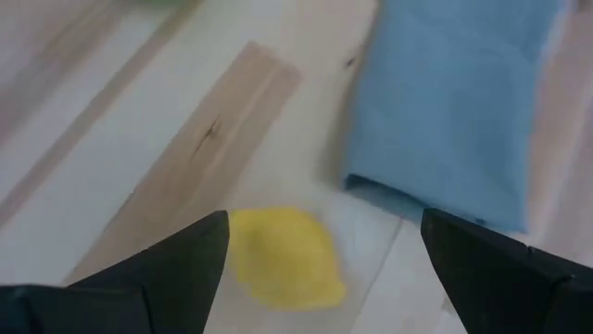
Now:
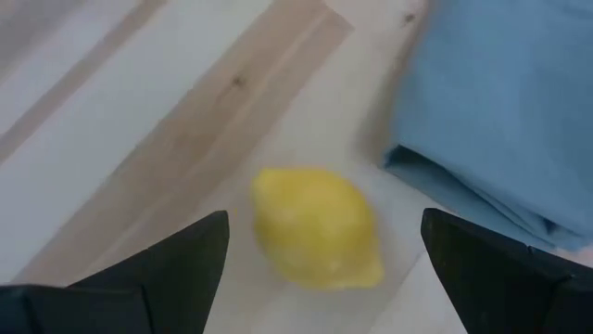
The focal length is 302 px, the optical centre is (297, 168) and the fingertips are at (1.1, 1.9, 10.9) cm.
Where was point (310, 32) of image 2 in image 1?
[268, 83]
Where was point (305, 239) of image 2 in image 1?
[282, 266]
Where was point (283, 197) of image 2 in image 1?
[258, 232]
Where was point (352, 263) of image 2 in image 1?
[320, 284]
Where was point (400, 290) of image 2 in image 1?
[364, 305]
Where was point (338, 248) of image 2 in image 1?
[309, 271]
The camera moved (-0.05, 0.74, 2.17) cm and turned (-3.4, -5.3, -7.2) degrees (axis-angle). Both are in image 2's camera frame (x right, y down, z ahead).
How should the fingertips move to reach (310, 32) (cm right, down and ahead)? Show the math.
Same point in image 1: (268, 83)
Lens distortion: small
Corrected for the turn = (268, 83) rotated by (3.4, 5.3, 7.2) degrees = (308, 62)
Disparity in y = 62 - 32 = 30 px
Pixels from centre = 62 - 168 = -106 px
Depth = (focal length * move down - pixels from centre * move ahead) / disparity = (302 * 0.74 - (-106) * 2.17) / 30 = (223.48 - (-230.02)) / 30 = 453.5 / 30 = 15.1 cm
Right of the camera = (x - centre x) * depth / focal length = (310 - 297) * 15.1 / 302 = 0.6 cm
Down from the camera = (y - centre y) * depth / focal length = (32 - 168) * 15.1 / 302 = -6.8 cm
From the fingertips = (right, down, depth) - fingertips = (0.6, -6.8, 15.1) - (1.1, 1.9, 10.9) = (-0.5, -8.7, 4.2) cm
Is that point where the fingertips would close? no
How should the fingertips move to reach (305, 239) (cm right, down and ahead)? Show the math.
Same point in image 1: (282, 266)
Lens distortion: small
Corrected for the turn = (282, 266) rotated by (3.4, 5.3, 7.2) degrees = (299, 246)
Disparity in y = 246 - 239 = 7 px, too small to triangulate
Estimated depth: about 12.0 cm
Right of the camera = (x - centre x) * depth / focal length = (305 - 297) * 12.0 / 302 = 0.3 cm
Down from the camera = (y - centre y) * depth / focal length = (239 - 168) * 12.0 / 302 = 2.8 cm
From the fingertips = (right, down, depth) - fingertips = (0.3, 2.8, 12.0) - (1.1, 1.9, 10.9) = (-0.8, 0.9, 1.1) cm
Is that point where the fingertips would close? maybe
